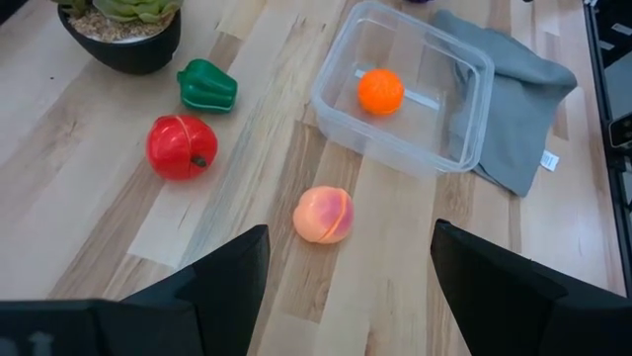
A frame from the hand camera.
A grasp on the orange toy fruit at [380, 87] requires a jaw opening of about 5.1 cm.
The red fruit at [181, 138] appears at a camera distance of 26.4 cm.
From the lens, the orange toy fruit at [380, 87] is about 34.7 cm away.
